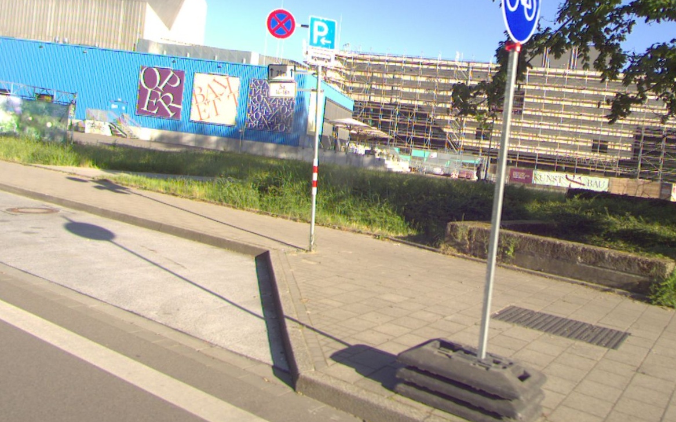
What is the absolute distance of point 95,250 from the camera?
26.4 feet

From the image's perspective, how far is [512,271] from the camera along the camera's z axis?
26.1 feet

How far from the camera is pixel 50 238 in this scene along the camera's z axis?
342 inches

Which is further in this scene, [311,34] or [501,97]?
[501,97]

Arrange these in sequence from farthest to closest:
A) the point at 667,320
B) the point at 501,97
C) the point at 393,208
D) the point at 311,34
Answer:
the point at 393,208, the point at 501,97, the point at 311,34, the point at 667,320

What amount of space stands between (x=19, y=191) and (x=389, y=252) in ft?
27.5

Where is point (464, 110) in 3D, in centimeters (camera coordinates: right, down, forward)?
(216, -165, 948)

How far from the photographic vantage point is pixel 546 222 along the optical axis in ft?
35.8

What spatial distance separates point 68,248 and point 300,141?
148ft

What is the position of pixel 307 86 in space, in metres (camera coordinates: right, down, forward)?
(-2.64, -11.01, 52.65)

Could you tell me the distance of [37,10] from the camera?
79.0 m

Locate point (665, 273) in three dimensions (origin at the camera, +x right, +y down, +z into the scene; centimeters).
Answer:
(406, 76, 670)

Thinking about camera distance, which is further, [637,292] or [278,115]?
[278,115]

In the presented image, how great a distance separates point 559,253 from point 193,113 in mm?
50229

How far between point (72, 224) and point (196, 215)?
6.58 ft

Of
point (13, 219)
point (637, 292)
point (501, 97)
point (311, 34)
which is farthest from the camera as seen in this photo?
point (13, 219)

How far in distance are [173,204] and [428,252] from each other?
5.89 meters

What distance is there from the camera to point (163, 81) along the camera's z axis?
54738 mm

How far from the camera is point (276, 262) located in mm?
7690

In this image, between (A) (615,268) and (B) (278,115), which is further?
(B) (278,115)

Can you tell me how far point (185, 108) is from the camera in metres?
54.6

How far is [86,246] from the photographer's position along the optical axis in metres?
8.30

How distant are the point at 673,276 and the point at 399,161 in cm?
6626
